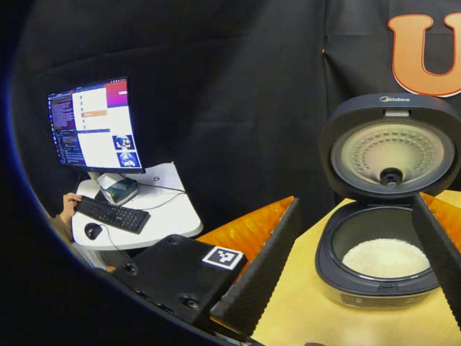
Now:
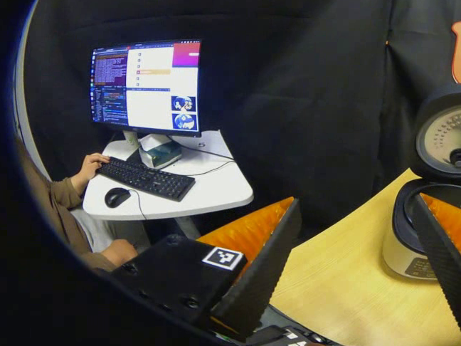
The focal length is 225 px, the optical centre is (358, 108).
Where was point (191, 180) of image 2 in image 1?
[145, 214]
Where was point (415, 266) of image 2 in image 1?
[348, 299]
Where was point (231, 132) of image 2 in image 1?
[182, 163]
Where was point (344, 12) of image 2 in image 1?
[273, 25]
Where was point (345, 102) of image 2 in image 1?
[287, 119]
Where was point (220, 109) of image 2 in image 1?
[163, 142]
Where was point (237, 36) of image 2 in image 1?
[170, 66]
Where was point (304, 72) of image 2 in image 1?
[239, 93]
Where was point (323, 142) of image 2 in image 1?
[273, 162]
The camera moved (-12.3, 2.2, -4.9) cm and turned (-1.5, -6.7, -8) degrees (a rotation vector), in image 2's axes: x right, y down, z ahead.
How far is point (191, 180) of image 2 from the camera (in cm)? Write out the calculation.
In image 1: (145, 214)
Lens distortion: too large to triangulate
Estimated depth ≈ 42.7 cm
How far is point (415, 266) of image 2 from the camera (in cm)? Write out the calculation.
In image 1: (348, 299)
Lens distortion: too large to triangulate
Estimated depth ≈ 26.6 cm
